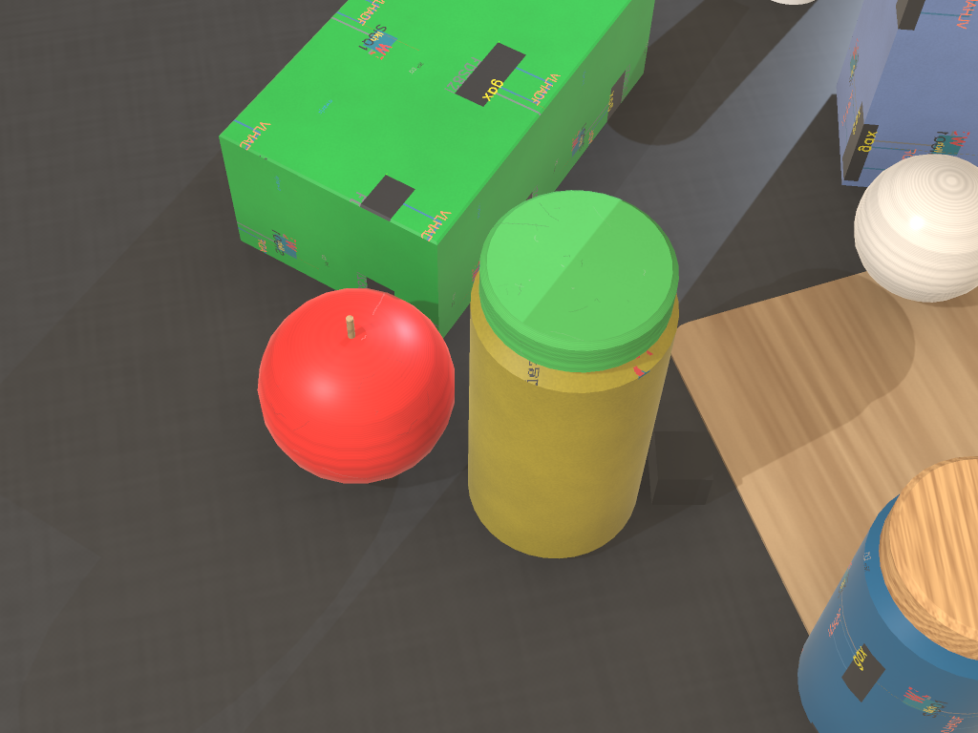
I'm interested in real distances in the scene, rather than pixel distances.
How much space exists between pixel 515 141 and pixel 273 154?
8.8 centimetres

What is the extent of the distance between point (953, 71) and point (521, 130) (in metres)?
0.164

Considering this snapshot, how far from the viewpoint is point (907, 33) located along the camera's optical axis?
514mm

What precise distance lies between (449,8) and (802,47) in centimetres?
17.7

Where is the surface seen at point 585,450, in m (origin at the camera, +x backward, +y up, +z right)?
(-0.424, -0.025, 0.029)

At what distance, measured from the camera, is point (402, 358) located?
468 mm

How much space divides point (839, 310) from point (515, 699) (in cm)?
20.4

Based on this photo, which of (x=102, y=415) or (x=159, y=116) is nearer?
(x=102, y=415)

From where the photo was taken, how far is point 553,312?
38.6 cm

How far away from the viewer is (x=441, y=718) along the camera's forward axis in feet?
1.521

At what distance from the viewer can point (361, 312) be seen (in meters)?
0.474

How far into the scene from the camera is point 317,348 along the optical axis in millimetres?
467

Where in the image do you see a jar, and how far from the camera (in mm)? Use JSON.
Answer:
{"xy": [566, 368], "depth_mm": 389}

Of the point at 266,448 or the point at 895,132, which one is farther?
the point at 895,132

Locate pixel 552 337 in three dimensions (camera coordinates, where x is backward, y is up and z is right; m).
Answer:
(-0.381, 0.008, 0.017)

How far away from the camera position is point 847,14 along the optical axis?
0.644 meters

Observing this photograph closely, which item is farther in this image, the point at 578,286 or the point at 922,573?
the point at 578,286

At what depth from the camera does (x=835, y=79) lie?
0.622 meters
